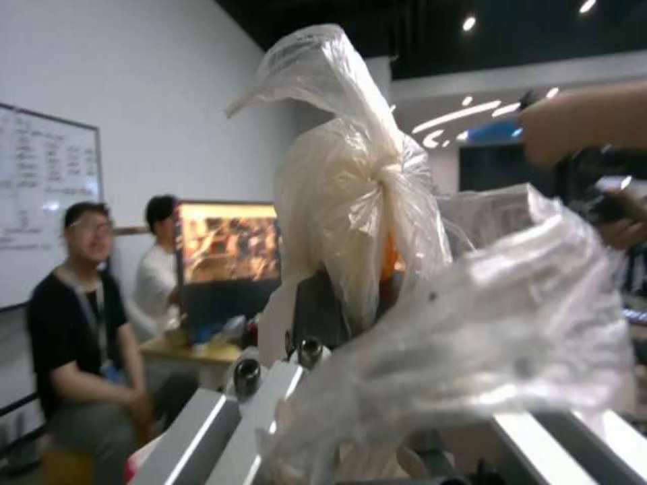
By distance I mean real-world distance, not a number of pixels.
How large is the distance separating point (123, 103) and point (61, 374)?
6.031ft

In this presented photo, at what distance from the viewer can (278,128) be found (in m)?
5.208

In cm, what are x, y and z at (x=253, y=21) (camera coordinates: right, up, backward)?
(-93.1, 226.7, -440.5)

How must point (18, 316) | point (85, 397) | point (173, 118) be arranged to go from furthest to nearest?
point (173, 118) > point (18, 316) > point (85, 397)

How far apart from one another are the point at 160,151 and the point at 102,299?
5.497 feet

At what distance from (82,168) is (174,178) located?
0.918 m

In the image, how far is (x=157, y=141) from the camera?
2904mm

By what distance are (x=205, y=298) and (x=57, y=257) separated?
55.45 inches

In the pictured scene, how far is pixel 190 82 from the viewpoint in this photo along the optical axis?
131.23 inches

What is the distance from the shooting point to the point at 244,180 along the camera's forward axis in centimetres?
426.3

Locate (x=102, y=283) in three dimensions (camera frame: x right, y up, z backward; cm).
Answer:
(-104.9, -13.8, -155.8)

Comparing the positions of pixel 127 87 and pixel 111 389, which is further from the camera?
pixel 127 87

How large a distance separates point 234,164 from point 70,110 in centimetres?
192.9

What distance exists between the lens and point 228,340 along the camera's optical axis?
54.44 inches

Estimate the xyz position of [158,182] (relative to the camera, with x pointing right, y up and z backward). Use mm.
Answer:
(-1454, 421, -2897)

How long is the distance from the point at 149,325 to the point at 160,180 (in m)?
1.314

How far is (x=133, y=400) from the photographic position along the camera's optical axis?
1378 mm

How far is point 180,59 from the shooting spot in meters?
3.222

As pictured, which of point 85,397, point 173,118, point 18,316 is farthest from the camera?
point 173,118

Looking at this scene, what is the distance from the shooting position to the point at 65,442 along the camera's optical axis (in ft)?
4.314

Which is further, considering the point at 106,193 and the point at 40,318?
the point at 106,193

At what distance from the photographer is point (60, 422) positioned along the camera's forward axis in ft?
4.367
